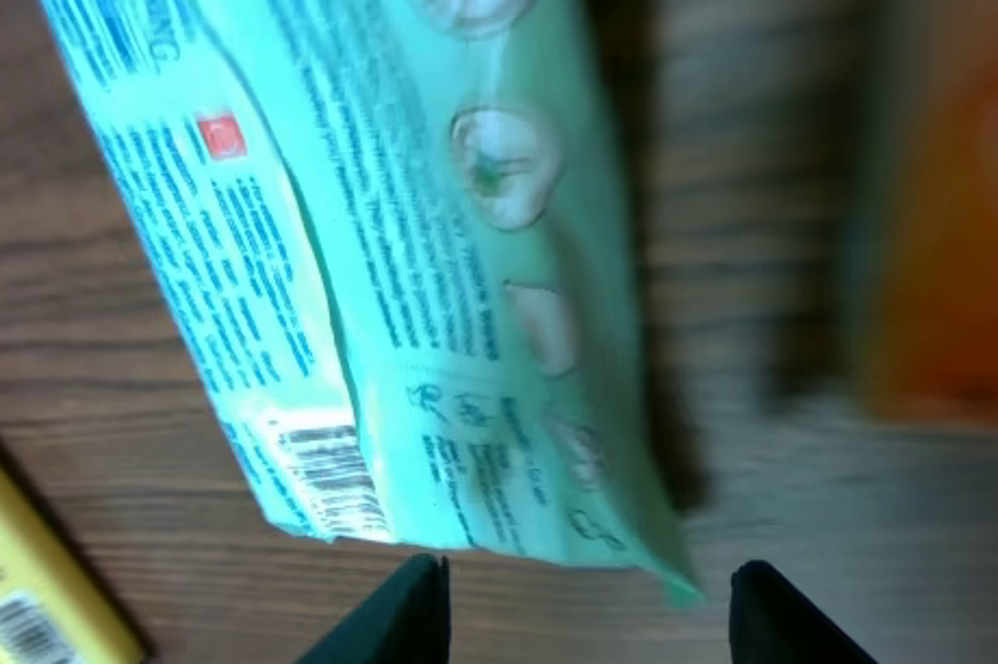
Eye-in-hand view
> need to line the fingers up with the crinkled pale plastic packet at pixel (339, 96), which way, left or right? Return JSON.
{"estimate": "left"}
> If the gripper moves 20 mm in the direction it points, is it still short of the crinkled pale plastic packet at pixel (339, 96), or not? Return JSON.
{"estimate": false}
